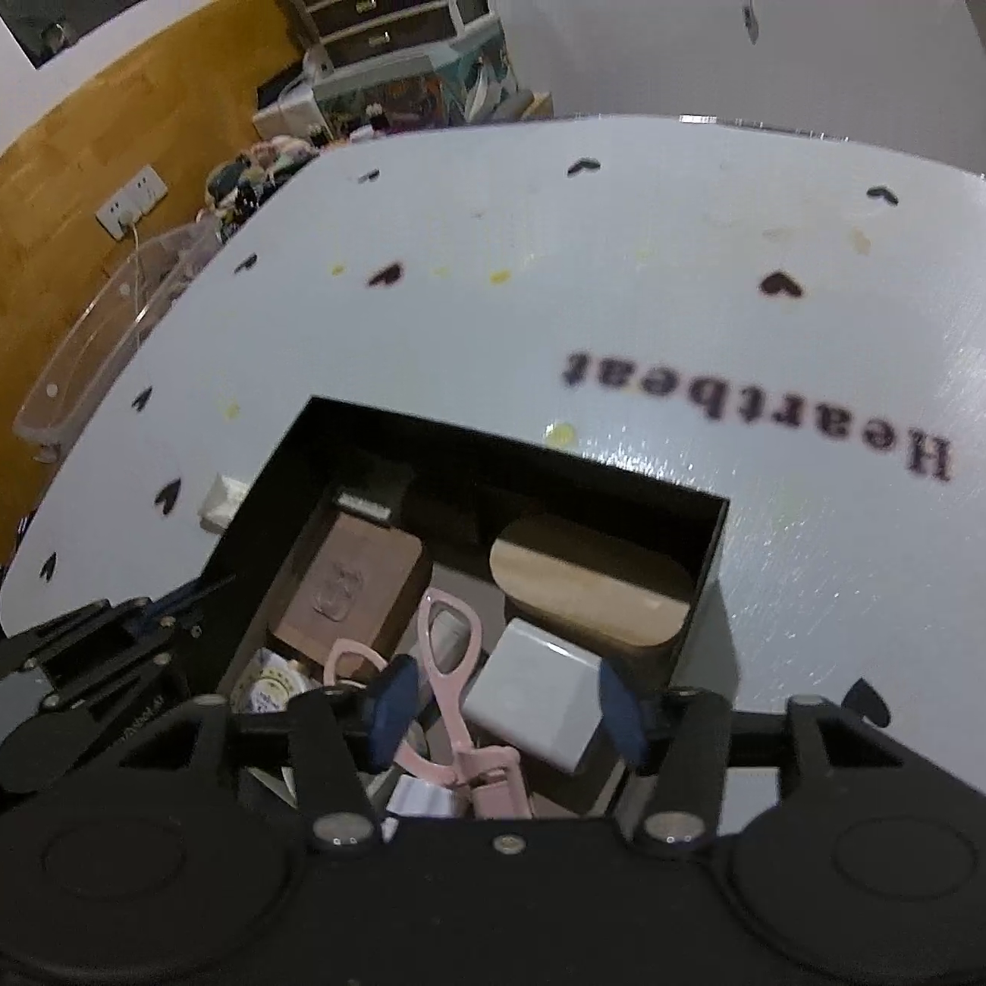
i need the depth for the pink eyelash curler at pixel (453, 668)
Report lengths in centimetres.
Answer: I'd say 22.5 centimetres.
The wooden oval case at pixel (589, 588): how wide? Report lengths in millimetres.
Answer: Maybe 46 millimetres.
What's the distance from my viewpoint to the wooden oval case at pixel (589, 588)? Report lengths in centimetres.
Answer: Roughly 22.1 centimetres.
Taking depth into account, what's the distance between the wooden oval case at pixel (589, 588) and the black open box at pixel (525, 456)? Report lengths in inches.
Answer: Best guess: 2.3 inches.
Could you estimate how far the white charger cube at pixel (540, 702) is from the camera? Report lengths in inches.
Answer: It's about 7.9 inches away.
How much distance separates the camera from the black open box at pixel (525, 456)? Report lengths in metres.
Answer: About 0.215 metres.
